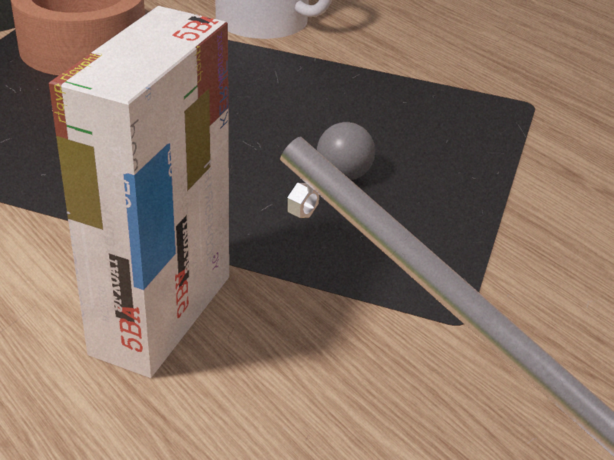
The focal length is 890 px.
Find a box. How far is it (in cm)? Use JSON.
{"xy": [146, 182], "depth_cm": 39.8}
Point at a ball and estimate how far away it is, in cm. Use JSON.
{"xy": [348, 149], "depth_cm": 58.9}
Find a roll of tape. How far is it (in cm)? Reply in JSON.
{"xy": [69, 32], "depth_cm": 69.1}
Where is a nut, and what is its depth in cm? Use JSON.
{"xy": [302, 201], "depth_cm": 27.3}
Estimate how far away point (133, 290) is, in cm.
42.9
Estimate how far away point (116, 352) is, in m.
0.46
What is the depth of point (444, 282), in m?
0.25
